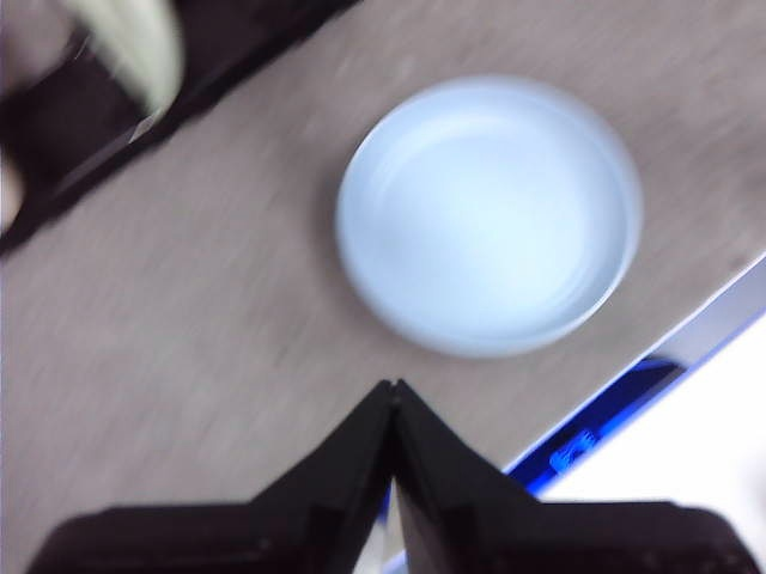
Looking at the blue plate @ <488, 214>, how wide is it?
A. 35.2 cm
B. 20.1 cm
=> B
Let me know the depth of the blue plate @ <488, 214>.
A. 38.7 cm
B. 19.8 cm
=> A
